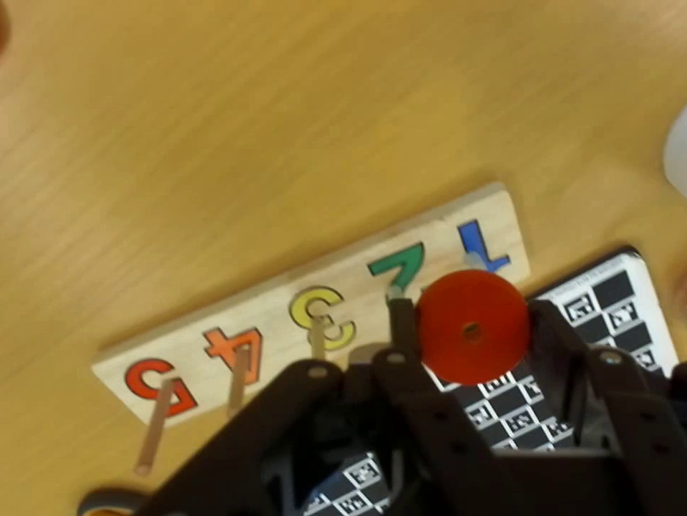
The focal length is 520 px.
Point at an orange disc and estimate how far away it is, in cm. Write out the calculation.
Pixel: (471, 307)
Endpoints: (471, 270), (476, 384)
Apparent size = √((476 − 471)² + (384 − 270)²) = 114 px
Real size ≈ 3.6 cm
Distance = focal length × real size ÷ apparent size = 520 × 3.6 ÷ 114 = 16.4 cm
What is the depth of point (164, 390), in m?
0.259
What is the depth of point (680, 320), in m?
0.311
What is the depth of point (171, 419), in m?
0.278
